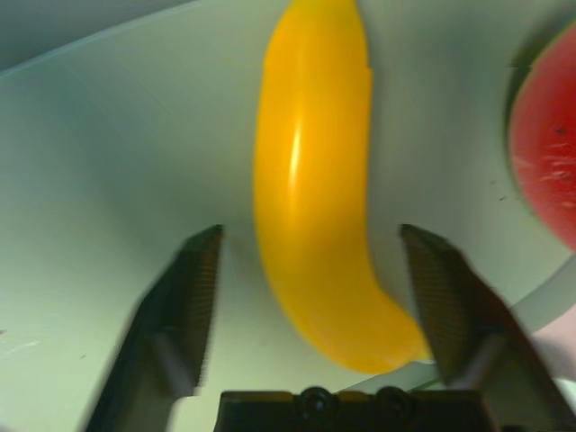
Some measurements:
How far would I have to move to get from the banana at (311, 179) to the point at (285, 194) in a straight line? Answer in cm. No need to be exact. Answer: 1 cm
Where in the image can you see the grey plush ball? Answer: not visible
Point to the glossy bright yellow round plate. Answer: no glossy bright yellow round plate in this image
